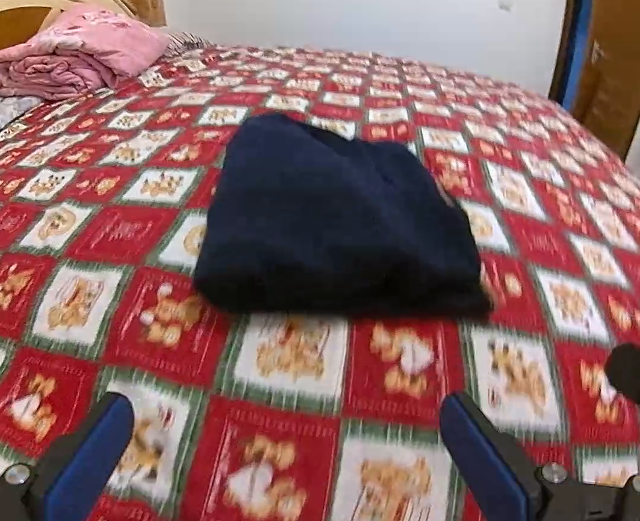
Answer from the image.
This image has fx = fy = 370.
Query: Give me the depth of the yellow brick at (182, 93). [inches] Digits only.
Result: not in this picture
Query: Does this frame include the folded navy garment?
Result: yes
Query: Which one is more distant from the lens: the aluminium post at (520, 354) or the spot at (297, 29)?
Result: aluminium post not found
